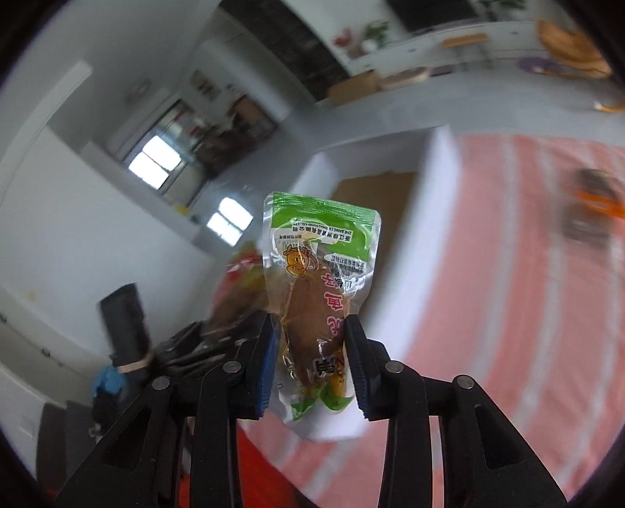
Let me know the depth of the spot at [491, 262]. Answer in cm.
In camera coordinates, the spot at [491, 262] has a depth of 25.4 cm.
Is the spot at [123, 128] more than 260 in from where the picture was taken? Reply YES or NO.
NO
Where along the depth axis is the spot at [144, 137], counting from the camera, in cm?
The distance from the camera to the spot at [144, 137] is 341.7 cm.
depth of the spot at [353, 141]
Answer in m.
The spot at [353, 141] appears at a camera distance of 0.454 m.
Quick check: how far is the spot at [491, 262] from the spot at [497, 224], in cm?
The spot at [497, 224] lies at a distance from the spot at [491, 262] of about 6.4 cm.
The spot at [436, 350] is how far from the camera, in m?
The range from the camera to the spot at [436, 350] is 0.251 m.
